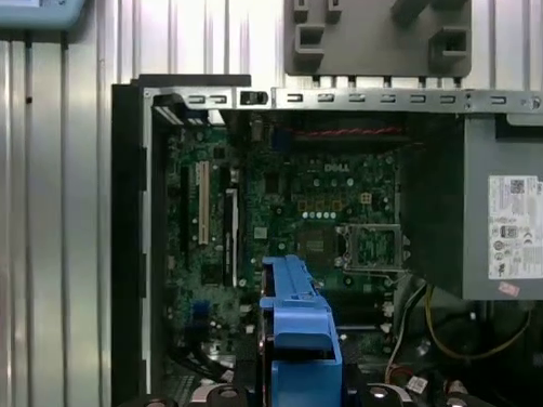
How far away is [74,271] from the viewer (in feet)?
1.55

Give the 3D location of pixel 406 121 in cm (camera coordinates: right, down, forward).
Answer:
(10.1, -6.1, 32.2)

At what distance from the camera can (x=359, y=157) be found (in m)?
0.46

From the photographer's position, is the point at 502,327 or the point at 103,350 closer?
the point at 502,327

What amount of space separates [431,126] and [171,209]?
0.879ft

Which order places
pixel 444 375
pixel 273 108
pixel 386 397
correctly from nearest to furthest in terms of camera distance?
pixel 386 397, pixel 273 108, pixel 444 375

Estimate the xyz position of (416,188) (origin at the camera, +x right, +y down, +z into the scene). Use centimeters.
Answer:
(14.2, -1.4, 41.9)

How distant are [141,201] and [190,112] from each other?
7.3cm

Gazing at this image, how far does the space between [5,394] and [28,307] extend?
10.0 centimetres

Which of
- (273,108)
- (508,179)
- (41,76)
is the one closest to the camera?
(273,108)

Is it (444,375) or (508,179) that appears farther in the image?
(444,375)

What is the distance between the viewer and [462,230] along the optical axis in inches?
12.78

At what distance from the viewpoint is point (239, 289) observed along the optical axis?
1.507 feet

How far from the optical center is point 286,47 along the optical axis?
1.552ft

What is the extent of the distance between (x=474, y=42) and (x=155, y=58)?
35.9 centimetres

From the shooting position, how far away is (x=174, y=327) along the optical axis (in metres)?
0.46

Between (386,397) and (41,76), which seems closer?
(386,397)

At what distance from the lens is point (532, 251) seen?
1.060 ft

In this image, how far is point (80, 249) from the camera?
0.47 metres

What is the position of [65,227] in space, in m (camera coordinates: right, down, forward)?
(-0.231, 0.027, 0.477)

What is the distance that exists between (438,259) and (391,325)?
122 mm

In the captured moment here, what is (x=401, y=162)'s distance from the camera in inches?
18.18

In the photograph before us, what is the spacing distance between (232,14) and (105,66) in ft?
0.50
